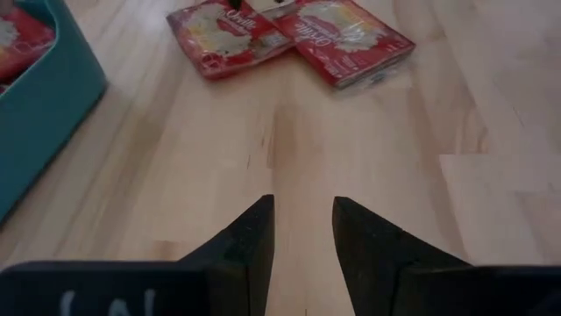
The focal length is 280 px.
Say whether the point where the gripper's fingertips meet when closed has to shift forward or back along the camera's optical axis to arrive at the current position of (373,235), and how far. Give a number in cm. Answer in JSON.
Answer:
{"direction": "back", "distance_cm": 3.8}

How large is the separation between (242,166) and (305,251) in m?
0.092

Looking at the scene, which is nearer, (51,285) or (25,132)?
(51,285)

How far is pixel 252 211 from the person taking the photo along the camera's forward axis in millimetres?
90

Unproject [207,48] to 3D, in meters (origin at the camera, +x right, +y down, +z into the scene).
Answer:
(-0.088, -0.131, 0.329)

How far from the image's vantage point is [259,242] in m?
0.069

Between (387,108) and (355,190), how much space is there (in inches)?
3.84

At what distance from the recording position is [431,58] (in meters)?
0.308

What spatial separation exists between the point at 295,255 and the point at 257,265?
144mm

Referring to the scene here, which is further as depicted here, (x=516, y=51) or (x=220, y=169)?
(x=516, y=51)

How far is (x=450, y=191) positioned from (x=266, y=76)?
0.211 m

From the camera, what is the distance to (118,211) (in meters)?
0.236

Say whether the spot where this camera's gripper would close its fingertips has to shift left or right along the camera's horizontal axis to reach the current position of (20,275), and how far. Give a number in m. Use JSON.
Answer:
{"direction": "left", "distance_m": 0.042}

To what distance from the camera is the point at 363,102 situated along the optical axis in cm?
28.1

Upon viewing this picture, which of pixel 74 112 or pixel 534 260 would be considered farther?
pixel 74 112

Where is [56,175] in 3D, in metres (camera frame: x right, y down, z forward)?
(-0.211, 0.014, 0.262)

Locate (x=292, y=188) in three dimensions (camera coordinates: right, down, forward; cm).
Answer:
(0.8, 2.2, 23.5)

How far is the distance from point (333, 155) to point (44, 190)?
0.860ft

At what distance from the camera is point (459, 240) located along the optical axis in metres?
0.201

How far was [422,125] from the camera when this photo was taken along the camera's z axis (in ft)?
0.850

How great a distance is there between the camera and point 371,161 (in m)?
0.243

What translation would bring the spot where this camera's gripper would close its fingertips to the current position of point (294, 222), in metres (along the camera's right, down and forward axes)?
(-0.001, 0.028, 0.109)

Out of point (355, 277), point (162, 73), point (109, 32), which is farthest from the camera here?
point (109, 32)

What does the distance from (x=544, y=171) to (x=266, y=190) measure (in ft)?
0.733

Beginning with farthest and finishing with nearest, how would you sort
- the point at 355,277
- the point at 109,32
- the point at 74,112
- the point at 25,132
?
the point at 109,32 > the point at 74,112 > the point at 25,132 > the point at 355,277

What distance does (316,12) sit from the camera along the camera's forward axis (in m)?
0.357

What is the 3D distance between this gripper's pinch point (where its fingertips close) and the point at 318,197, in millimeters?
120
